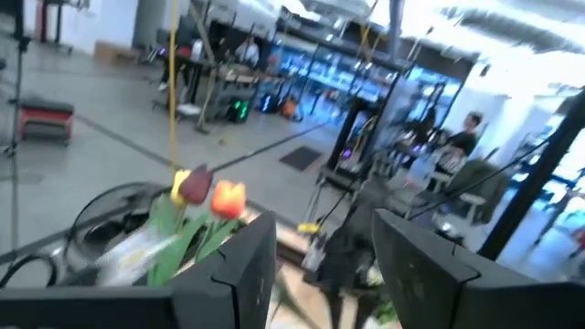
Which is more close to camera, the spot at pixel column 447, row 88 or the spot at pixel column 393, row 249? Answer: the spot at pixel column 393, row 249
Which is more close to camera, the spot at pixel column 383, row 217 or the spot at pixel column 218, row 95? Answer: the spot at pixel column 383, row 217
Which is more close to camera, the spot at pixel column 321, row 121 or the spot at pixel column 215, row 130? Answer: the spot at pixel column 215, row 130
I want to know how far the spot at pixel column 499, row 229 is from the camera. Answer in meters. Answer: 0.76 m
